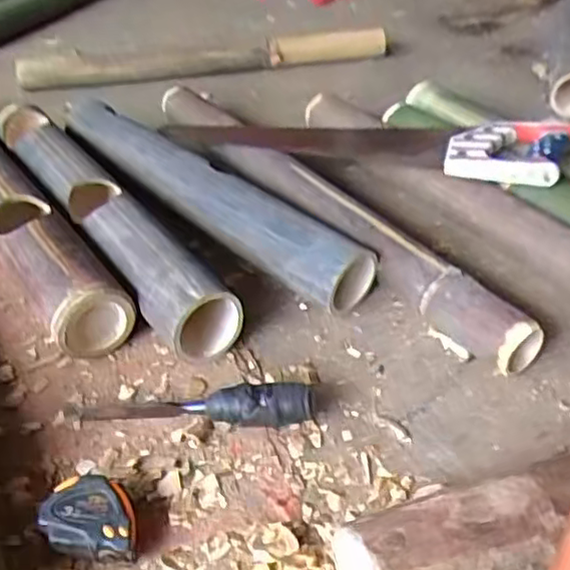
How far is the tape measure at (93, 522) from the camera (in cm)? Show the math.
Endpoints: (37, 517), (135, 517)
True size ≈ 7.5 cm
Apparent size = 135 − 37 = 98 px
Focal length ≈ 660 px
Depth = focal length × true size ÷ apparent size = 660 × 7.5 ÷ 98 = 50.5 cm
